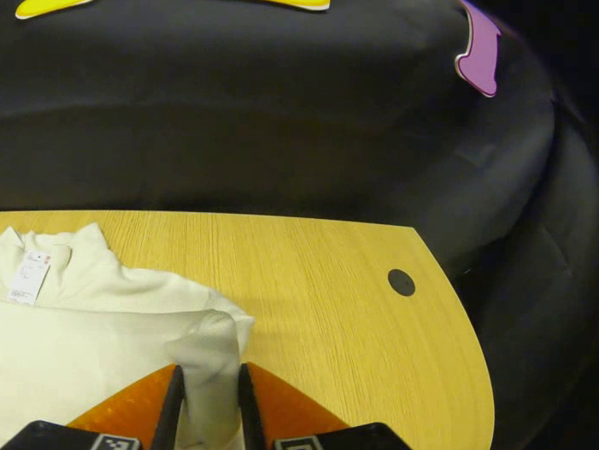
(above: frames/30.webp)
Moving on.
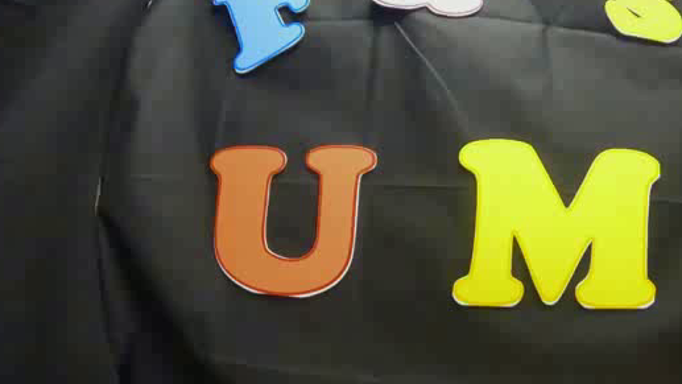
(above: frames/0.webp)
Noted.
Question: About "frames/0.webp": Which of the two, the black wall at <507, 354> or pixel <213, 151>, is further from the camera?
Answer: Pixel <213, 151>

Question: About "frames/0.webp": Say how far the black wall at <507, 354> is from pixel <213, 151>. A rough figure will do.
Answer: 694 mm

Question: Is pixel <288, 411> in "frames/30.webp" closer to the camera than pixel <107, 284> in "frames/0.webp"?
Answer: Yes

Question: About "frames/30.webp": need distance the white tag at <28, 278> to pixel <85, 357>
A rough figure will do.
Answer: 176 mm

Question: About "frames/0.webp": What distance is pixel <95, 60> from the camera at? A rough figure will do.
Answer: 790 mm

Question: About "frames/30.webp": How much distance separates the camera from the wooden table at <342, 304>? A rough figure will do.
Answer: 351 mm

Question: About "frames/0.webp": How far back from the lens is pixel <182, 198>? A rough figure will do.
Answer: 801 mm

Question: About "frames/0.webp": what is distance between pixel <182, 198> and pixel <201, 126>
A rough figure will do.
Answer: 170 mm

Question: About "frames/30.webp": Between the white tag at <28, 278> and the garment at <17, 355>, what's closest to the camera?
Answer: The garment

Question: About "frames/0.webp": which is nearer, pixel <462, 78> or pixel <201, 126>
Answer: Pixel <462, 78>

